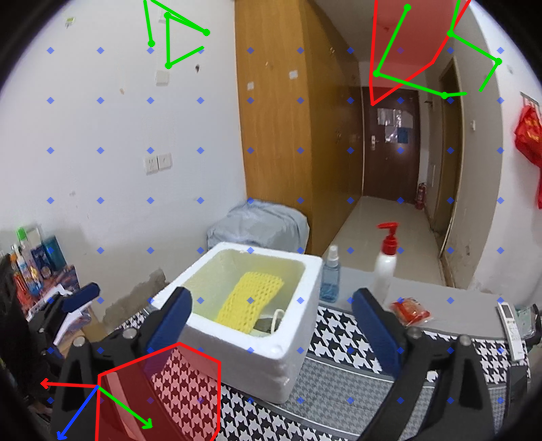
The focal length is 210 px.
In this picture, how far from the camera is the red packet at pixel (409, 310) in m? 0.331 m
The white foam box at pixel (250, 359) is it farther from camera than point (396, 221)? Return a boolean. False
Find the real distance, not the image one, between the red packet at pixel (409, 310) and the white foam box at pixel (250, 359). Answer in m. 0.341 m
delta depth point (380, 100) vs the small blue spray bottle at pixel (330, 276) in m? 2.278 m
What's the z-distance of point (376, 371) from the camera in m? 0.253 m
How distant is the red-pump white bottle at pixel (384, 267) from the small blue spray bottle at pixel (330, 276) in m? 0.124 m
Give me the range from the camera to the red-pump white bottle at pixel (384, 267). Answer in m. 0.306 m
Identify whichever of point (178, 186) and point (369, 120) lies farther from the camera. Point (369, 120)
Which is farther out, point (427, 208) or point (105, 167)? Point (427, 208)
